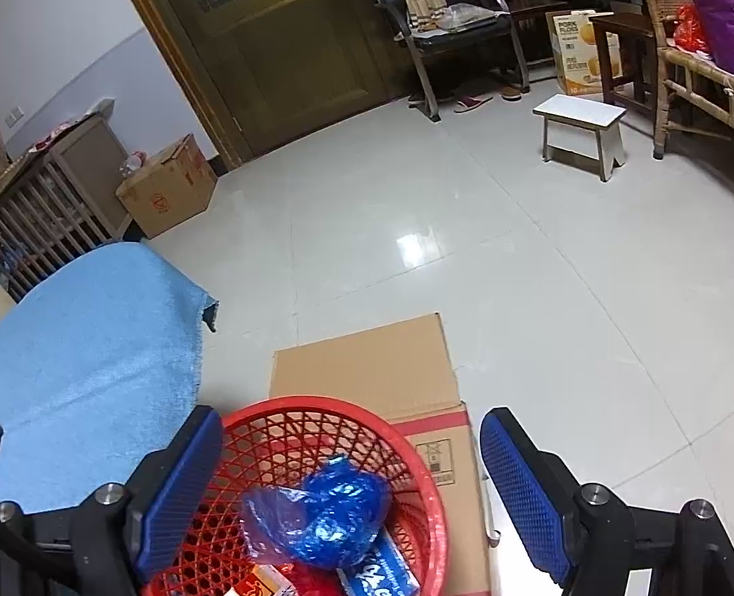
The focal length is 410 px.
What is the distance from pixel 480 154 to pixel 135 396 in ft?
5.188

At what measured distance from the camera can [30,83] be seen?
1.726m

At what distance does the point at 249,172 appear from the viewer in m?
2.344

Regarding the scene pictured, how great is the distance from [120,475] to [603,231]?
49.20 inches

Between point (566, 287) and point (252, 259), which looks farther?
point (252, 259)

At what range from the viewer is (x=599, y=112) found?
44.27 inches

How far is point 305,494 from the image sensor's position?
28.6 centimetres

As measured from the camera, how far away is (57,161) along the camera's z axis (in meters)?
1.565

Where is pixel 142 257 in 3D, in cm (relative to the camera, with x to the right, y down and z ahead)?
(-32.2, -5.9, 52.6)

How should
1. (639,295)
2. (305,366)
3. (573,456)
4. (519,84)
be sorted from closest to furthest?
(305,366)
(573,456)
(639,295)
(519,84)

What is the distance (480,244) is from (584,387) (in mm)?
570

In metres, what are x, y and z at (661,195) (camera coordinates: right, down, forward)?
(0.971, -0.333, 1.062)

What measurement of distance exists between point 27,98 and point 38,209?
96.4 centimetres

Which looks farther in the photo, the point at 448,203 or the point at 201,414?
the point at 448,203

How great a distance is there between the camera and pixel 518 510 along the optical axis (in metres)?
0.084

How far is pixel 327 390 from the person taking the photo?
47.7 cm

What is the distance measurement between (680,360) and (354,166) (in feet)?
5.212

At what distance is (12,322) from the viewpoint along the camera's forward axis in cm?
61.9

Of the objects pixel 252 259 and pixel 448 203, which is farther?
pixel 252 259

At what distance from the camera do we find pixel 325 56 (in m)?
2.164

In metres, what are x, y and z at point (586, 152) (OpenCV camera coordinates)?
(0.767, -0.502, 1.212)

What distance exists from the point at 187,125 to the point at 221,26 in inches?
26.39

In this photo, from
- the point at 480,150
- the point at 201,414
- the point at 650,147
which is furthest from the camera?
the point at 480,150
